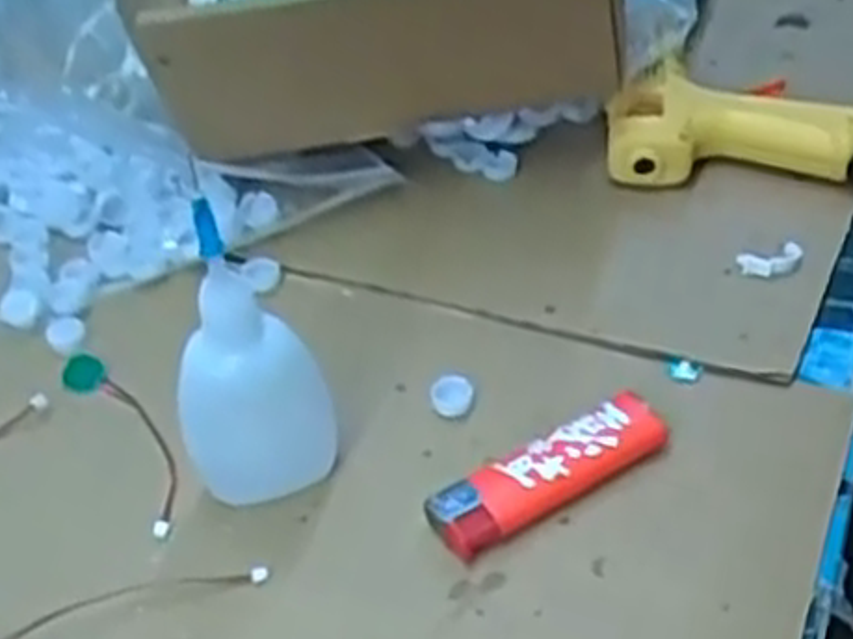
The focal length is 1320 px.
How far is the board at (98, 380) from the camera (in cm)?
44.0
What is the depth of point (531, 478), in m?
0.416
